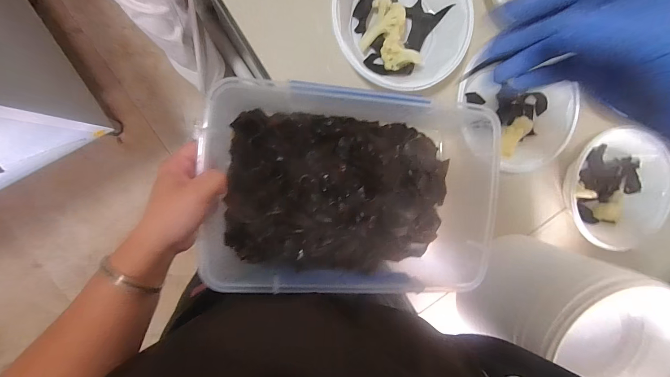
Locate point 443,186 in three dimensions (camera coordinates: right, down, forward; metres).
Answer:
(0.146, -0.003, 0.399)

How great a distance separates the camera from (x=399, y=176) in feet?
1.233

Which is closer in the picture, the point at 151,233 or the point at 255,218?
the point at 151,233

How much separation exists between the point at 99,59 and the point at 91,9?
151 mm

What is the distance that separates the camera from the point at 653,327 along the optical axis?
298mm

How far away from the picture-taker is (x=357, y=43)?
379 mm

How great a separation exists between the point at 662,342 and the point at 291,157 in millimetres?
422

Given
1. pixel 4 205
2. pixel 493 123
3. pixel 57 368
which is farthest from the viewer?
pixel 4 205

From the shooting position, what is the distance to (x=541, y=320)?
0.895 ft

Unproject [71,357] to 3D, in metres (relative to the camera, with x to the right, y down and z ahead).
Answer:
(-0.196, 0.126, 0.221)

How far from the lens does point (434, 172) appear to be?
1.288ft

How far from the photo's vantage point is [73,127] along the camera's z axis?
0.814 meters

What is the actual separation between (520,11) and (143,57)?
1.245m

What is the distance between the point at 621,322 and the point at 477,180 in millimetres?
204

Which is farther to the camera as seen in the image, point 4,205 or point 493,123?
point 4,205

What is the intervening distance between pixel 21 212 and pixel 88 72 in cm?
54.3

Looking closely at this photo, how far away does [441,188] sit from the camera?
0.398 m

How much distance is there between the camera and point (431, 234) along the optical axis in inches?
15.71

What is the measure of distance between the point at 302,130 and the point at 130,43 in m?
1.041

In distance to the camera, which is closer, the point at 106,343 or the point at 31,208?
the point at 106,343

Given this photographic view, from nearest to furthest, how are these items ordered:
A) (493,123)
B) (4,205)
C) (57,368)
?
(57,368) < (493,123) < (4,205)

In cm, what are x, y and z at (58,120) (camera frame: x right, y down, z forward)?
(-70.7, -17.5, 76.1)

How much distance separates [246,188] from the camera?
1.096ft
